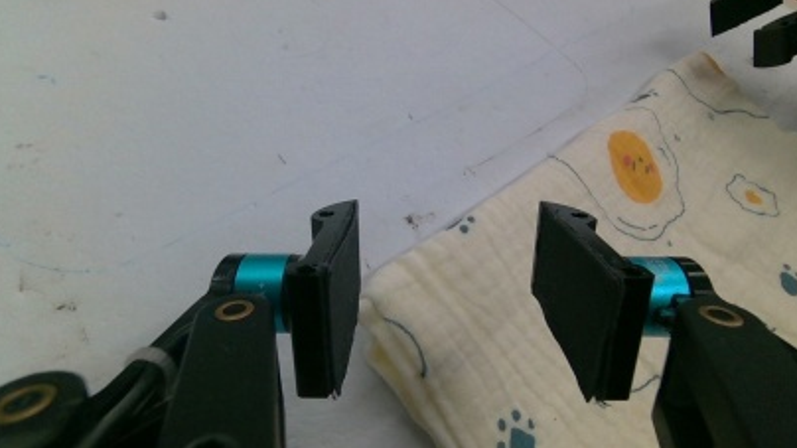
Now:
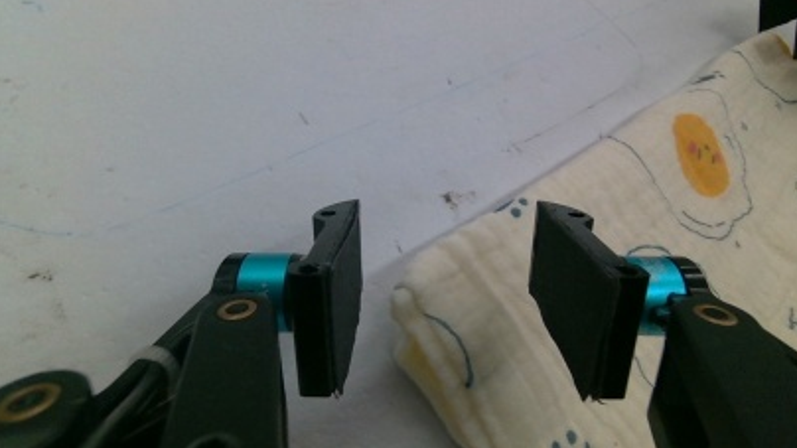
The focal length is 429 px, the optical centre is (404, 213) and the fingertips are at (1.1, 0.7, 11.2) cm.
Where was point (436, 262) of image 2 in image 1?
[394, 275]
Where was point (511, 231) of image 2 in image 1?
[461, 245]
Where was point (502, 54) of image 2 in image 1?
[457, 88]
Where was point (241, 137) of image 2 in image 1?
[229, 179]
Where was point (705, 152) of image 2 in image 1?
[639, 164]
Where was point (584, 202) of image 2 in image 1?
[525, 215]
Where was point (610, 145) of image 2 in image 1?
[551, 163]
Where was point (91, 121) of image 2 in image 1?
[101, 174]
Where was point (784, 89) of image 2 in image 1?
[716, 101]
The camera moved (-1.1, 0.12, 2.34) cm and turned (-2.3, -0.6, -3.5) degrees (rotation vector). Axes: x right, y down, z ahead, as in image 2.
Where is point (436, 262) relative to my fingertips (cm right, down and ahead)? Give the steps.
In image 1: (394, 275)
Lens distortion: small
Corrected for the turn = (394, 275) rotated by (2.3, 0.6, 3.5) degrees = (395, 257)
Shift in x = 395 - 436 = -41 px
Pixels from centre = 395 - 404 = -9 px
Depth = (focal length × move right - pixels from centre × move ahead) / shift = (429 × (-1.1) - (-9) × 2.34) / (-41) = (-471.9 - (-21.06)) / (-41) = -450.84 / (-41) = 11.0 cm
Right of the camera = (x - centre x) × depth / focal length = (436 - 404) × 11.0 / 429 = 0.8 cm
Down from the camera = (y - centre y) × depth / focal length = (262 - 213) × 11.0 / 429 = 1.3 cm
Offset = (right, down, depth) - fingertips = (0.8, 1.3, 11.0) - (1.1, 0.7, 11.2) = (-0.3, 0.6, -0.2) cm
Would closing now pinch that exact spot? yes
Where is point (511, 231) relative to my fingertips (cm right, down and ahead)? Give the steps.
In image 1: (461, 245)
Lens distortion: small
Corrected for the turn = (461, 245) rotated by (2.3, 0.6, 3.5) degrees = (464, 231)
Shift in x = 464 - 511 = -47 px
Pixels from centre = 464 - 404 = 60 px
Depth = (focal length × move right - pixels from centre × move ahead) / shift = (429 × (-1.1) - 60 × 2.34) / (-47) = (-471.9 - 140.4) / (-47) = -612.3 / (-47) = 13.0 cm
Right of the camera = (x - centre x) × depth / focal length = (511 - 404) × 13.0 / 429 = 3.2 cm
Down from the camera = (y - centre y) × depth / focal length = (231 - 213) × 13.0 / 429 = 0.5 cm
Offset = (right, down, depth) - fingertips = (3.2, 0.5, 13.0) - (1.1, 0.7, 11.2) = (2.1, -0.2, 1.8) cm
Would closing now pinch that exact spot? no
